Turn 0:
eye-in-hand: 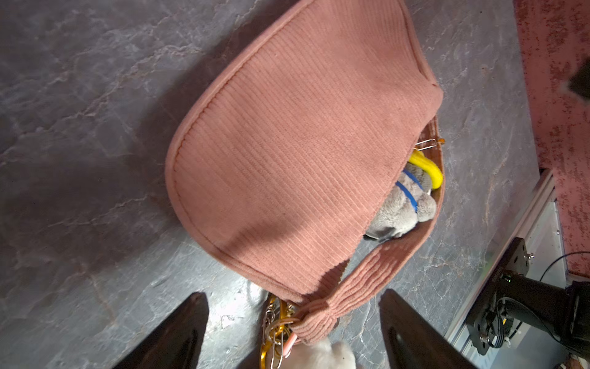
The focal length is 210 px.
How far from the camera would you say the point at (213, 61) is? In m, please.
about 0.144m

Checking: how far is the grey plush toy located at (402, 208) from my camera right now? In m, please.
about 0.153m

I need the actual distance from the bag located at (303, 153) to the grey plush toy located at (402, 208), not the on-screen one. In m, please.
about 0.084m

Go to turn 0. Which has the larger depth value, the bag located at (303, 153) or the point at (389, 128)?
the point at (389, 128)

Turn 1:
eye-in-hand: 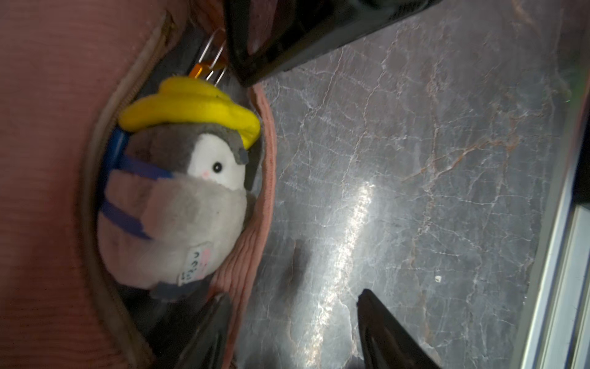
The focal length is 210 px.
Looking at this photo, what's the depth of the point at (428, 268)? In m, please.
about 0.148m

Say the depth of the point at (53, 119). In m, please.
about 0.082m

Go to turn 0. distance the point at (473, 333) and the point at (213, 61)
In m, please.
about 0.459m

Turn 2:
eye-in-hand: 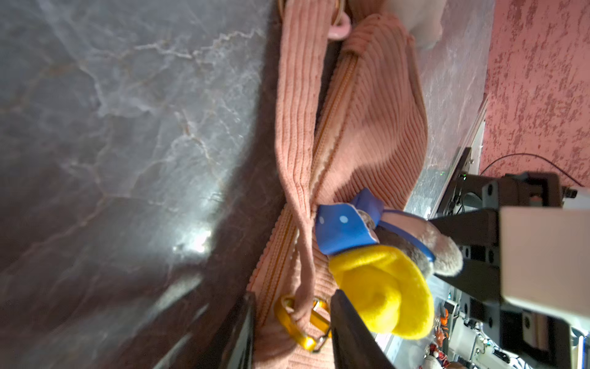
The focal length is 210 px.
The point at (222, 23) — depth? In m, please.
about 0.079m

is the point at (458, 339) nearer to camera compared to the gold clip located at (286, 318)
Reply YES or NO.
NO

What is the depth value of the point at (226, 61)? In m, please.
about 0.083m

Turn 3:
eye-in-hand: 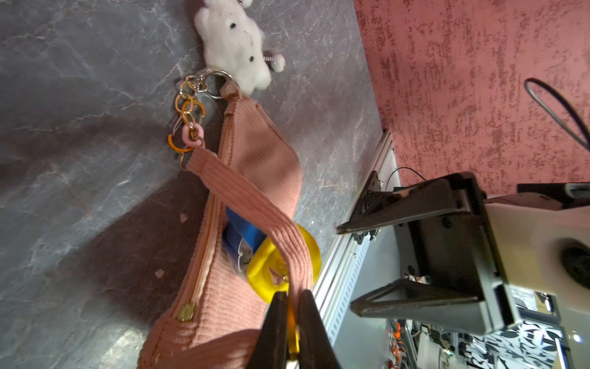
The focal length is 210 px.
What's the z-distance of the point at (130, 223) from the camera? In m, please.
about 0.169m

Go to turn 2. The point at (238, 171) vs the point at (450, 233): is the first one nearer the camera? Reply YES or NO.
YES

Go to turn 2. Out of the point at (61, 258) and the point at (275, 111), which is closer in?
the point at (61, 258)

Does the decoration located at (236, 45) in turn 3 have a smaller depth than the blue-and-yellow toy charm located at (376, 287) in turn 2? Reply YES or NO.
NO

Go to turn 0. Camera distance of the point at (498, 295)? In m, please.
about 0.320m

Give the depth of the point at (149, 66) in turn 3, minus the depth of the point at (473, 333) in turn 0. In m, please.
-0.122m

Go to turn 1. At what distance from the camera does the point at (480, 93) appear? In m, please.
about 0.163m

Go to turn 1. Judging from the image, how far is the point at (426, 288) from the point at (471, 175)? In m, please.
about 0.087m

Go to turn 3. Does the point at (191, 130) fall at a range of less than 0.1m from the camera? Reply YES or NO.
NO

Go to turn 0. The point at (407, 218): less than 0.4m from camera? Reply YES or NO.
YES

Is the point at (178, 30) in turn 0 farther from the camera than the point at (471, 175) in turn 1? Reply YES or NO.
NO

